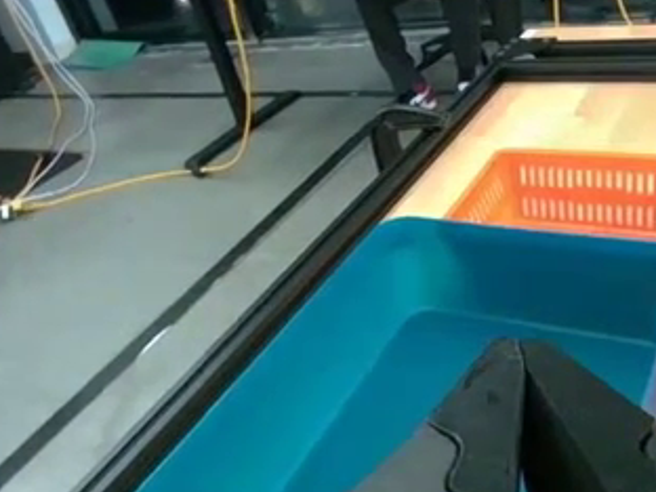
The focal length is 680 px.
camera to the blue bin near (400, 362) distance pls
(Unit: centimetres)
Its depth is about 40.9 cm.
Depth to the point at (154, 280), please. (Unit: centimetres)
Approximately 231.9 cm.
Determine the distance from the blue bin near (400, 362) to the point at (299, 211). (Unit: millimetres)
About 2039 mm apart.
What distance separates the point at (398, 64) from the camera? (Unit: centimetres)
The point at (398, 64) sits about 289.3 cm away.
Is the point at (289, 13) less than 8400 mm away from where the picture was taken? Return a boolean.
true
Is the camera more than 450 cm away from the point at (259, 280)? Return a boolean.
false
